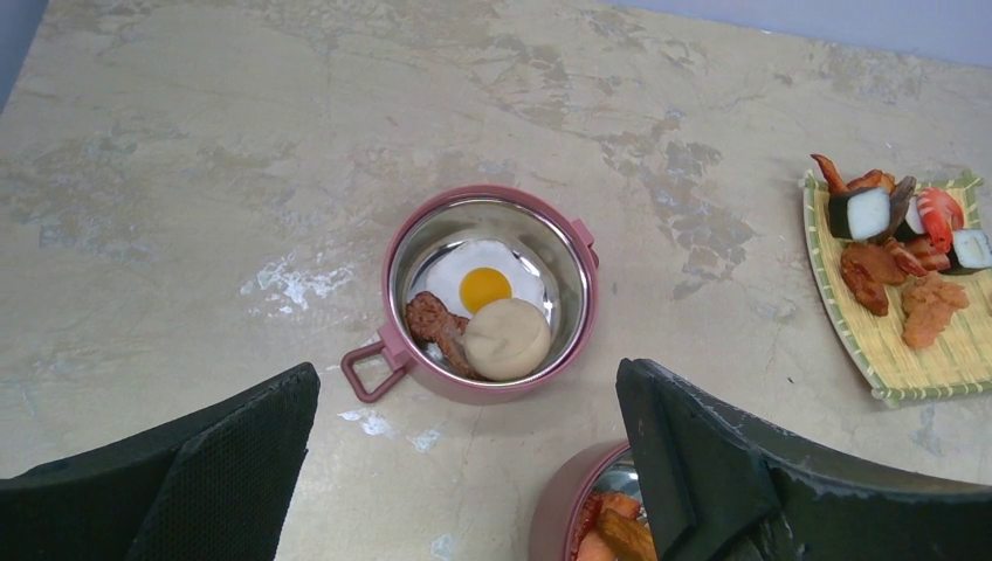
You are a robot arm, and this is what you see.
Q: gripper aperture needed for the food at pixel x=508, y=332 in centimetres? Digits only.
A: 5.7
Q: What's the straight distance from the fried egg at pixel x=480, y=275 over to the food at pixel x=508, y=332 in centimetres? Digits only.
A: 7.3
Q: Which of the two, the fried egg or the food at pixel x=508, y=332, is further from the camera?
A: fried egg
